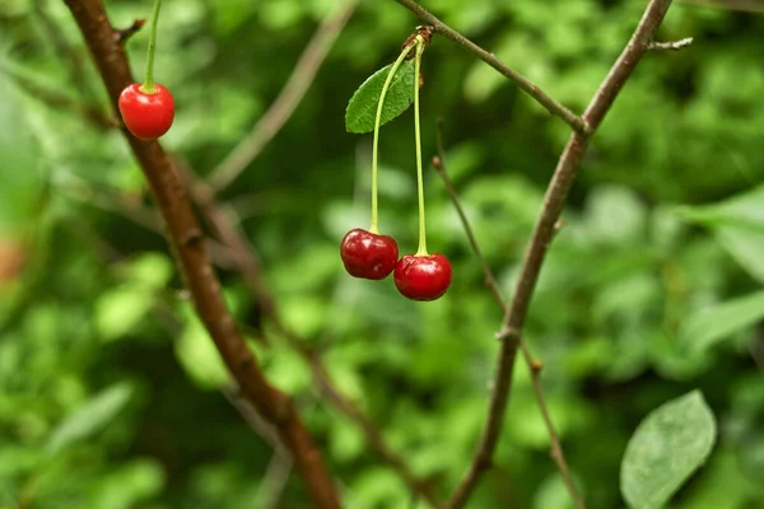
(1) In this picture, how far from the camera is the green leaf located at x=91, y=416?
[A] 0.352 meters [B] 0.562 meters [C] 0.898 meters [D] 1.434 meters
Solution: [B] 0.562 meters
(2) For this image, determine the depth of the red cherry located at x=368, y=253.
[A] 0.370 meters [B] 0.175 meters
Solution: [A] 0.370 meters
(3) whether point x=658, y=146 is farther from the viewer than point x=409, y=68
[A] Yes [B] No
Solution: [A] Yes
